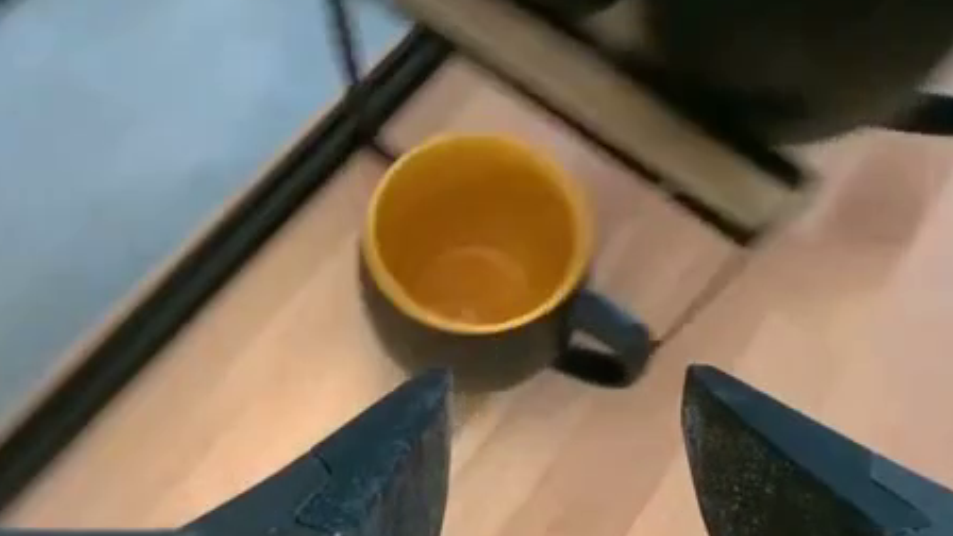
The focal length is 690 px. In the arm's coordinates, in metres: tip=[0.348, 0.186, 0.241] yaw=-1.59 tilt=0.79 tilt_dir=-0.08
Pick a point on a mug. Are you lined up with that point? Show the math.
Mug: pixel (483, 305)
Going straight down, the gripper lands at: (492, 527)
Gap right in the picture ≈ -0.007 m
Gap up in the picture ≈ 0.101 m
Picture right, in the arm's axes = (cos(yaw), sin(yaw)) = (cos(-1.59), sin(-1.59)) = (-0.019, -1.000)
Picture up, in the arm's axes = (-sin(yaw), cos(yaw)) = (1.000, -0.019)
Move = gap right × picture right + gap up × picture up = -0.007 × (-0.019, -1.000) + 0.101 × (1.000, -0.019) = (0.101, 0.005) m
New position = tip + move = (0.348, 0.186) + (0.101, 0.005) = (0.449, 0.191) m
Distance to move = √(0.101² + 0.005²) = 0.101 m
Lined up (within 0.02 m)? 0.101 ≥ 0.02, so no
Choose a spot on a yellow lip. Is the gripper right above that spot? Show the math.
Yellow lip: pixel (464, 143)
Going straight down, the gripper lands at: (492, 527)
Gap right in the picture ≈ -0.019 m
Gap up in the picture ≈ 0.139 m
Picture right, in the arm's axes = (cos(yaw), sin(yaw)) = (cos(-1.59), sin(-1.59)) = (-0.019, -1.000)
Picture up, in the arm's axes = (-sin(yaw), cos(yaw)) = (1.000, -0.019)
Move = gap right × picture right + gap up × picture up = -0.019 × (-0.019, -1.000) + 0.139 × (1.000, -0.019) = (0.139, 0.016) m
New position = tip + move = (0.348, 0.186) + (0.139, 0.016) = (0.487, 0.202) m
Distance to move = √(0.139² + 0.016²) = 0.140 m
Lined up (within 0.02 m)? 0.140 ≥ 0.02, so no
